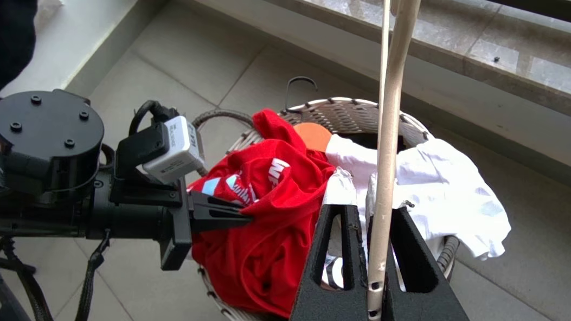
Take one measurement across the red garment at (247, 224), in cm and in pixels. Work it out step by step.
Actual span ≈ 24.6 cm
Opposite edges: (225, 301), (280, 118)
Span in the image = √((280 - 225)² + (301 - 118)²) = 191 px
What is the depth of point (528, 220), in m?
0.671
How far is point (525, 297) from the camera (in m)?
0.634
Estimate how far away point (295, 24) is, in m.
0.799
